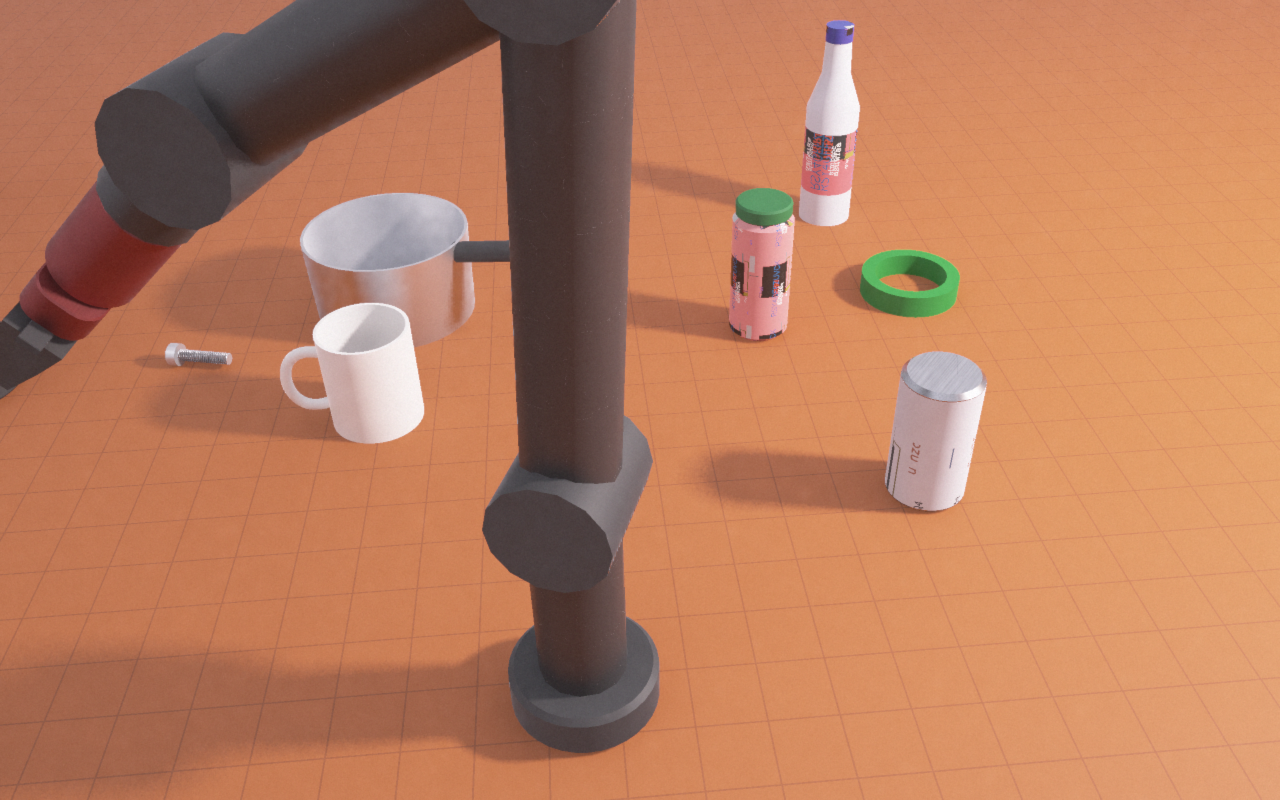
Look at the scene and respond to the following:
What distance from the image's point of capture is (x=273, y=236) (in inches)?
52.16

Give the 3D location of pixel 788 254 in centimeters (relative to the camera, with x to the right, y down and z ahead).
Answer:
(14.5, -14.2, 107.0)

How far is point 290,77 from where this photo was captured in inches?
20.64

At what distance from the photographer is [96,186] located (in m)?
0.617

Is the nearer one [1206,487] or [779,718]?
[779,718]

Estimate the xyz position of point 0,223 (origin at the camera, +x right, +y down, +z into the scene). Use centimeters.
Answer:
(-79.6, -22.0, 136.6)

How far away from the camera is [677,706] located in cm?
76.3

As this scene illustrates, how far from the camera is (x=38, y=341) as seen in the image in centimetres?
65.5

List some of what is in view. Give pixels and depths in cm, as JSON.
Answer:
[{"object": "mug", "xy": [363, 380], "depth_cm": 96.0}, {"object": "bottle", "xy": [830, 133], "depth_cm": 124.8}]

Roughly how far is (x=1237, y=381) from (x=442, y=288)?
0.780m

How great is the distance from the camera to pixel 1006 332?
112.7cm

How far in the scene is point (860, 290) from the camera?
119.3cm

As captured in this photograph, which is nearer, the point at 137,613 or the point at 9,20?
the point at 137,613

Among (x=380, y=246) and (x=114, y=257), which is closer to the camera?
(x=114, y=257)

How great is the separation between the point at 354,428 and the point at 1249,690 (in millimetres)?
742

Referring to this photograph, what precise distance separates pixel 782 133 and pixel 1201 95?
637 millimetres

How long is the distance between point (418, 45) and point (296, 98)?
3.14 inches

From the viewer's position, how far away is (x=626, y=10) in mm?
468
